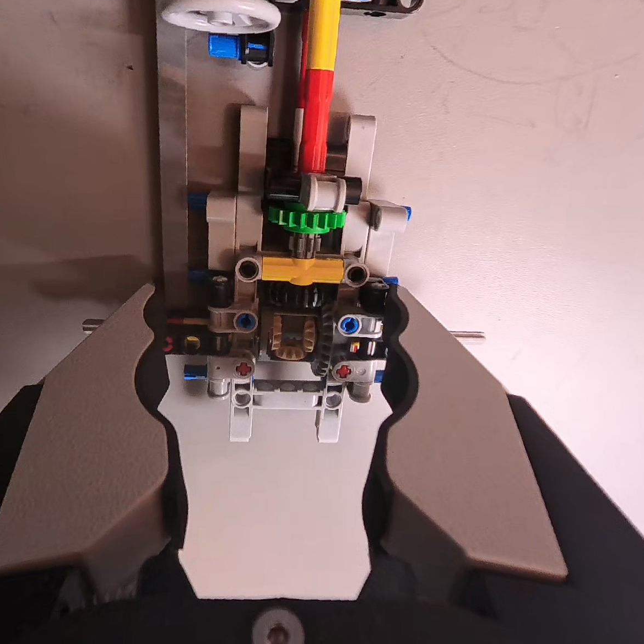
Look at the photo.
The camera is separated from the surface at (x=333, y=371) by 14 cm.
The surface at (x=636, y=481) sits 25 cm from the camera.
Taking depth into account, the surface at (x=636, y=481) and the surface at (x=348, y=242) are 22 cm apart.
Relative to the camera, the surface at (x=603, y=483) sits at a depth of 25 cm.
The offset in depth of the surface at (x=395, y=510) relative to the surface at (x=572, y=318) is -13 cm.
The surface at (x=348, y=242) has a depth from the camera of 14 cm.
